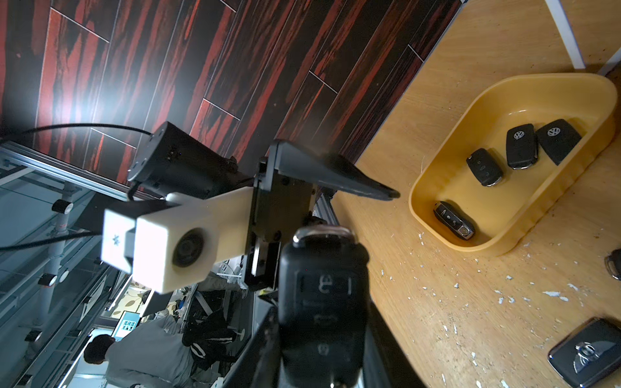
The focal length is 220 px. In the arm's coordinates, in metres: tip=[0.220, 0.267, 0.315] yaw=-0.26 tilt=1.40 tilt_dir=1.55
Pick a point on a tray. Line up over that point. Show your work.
Tray: pixel (538, 99)
Spot straight below the gripper: below the picture
Error right in the picture ≈ 0.174 m
Error up in the picture ≈ 0.290 m
Picture right, in the arm's axes = (cos(yaw), sin(yaw)) = (cos(-0.26), sin(-0.26)) = (0.966, -0.257)
Picture up, in the arm's axes = (-sin(yaw), cos(yaw)) = (0.257, 0.966)
Move = error right × picture right + error up × picture up = 0.174 × (0.966, -0.257) + 0.290 × (0.257, 0.966) = (0.243, 0.235) m
New position = tip + move = (0.220, 0.267) + (0.243, 0.235) = (0.463, 0.502) m
Length of the move = √(0.243² + 0.235²) = 0.338 m
Already lined up (within 0.02 m)? 0.338 ≥ 0.02, so no
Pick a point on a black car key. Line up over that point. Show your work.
Black car key: pixel (522, 147)
Spot straight below the gripper: below the picture
Error right in the picture ≈ 0.121 m
Error up in the picture ≈ 0.241 m
Picture right, in the arm's axes = (cos(yaw), sin(yaw)) = (cos(-0.26), sin(-0.26)) = (0.966, -0.257)
Picture up, in the arm's axes = (-sin(yaw), cos(yaw)) = (0.257, 0.966)
Move = error right × picture right + error up × picture up = 0.121 × (0.966, -0.257) + 0.241 × (0.257, 0.966) = (0.179, 0.202) m
New position = tip + move = (0.220, 0.267) + (0.179, 0.202) = (0.399, 0.469) m
Length of the move = √(0.179² + 0.202²) = 0.270 m
Already lined up (within 0.02 m)? 0.270 ≥ 0.02, so no
